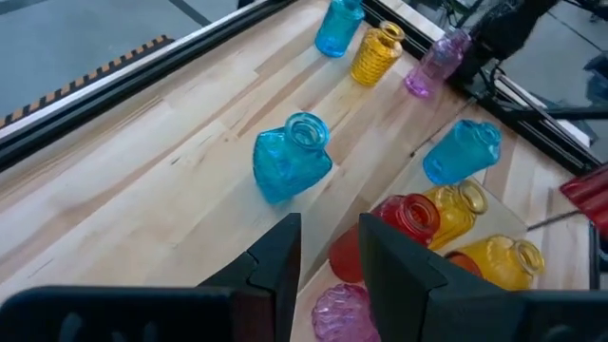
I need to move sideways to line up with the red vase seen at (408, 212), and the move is 7 cm to the right.
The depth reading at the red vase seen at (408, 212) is 24 cm.
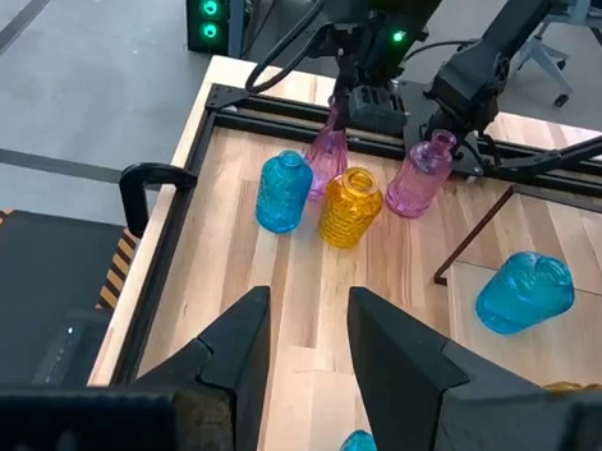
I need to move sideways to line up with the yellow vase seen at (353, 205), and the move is 8 cm to the right.
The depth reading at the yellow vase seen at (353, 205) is 49 cm.
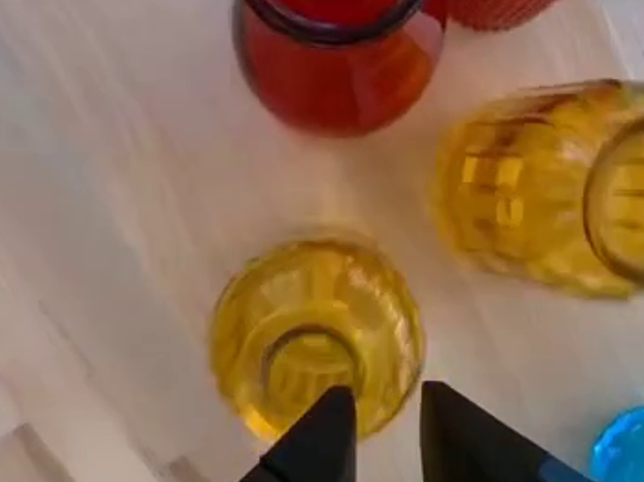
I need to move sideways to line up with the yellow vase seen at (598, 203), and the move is 4 cm to the right.
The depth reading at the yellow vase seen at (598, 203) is 12 cm.
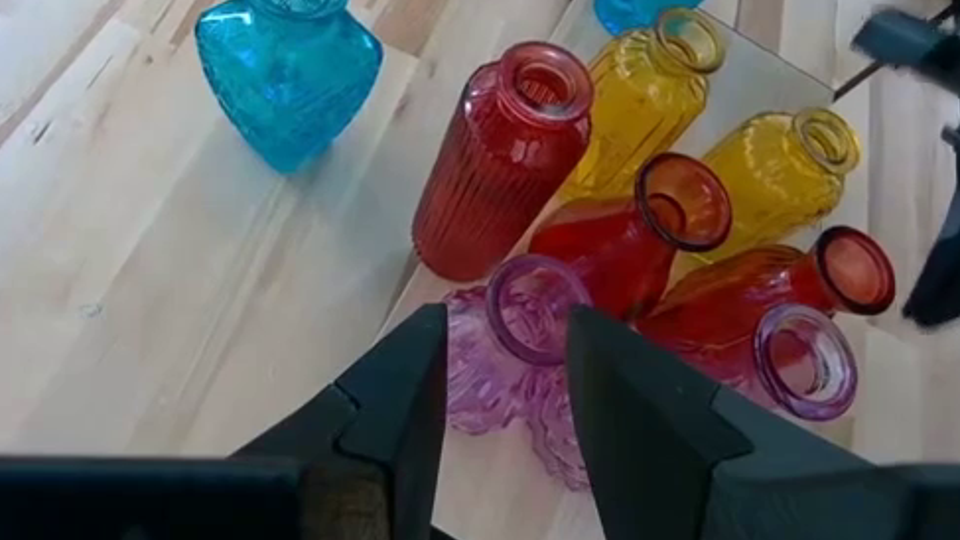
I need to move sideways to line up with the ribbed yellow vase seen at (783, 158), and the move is 14 cm to the right.
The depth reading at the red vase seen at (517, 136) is 24 cm.
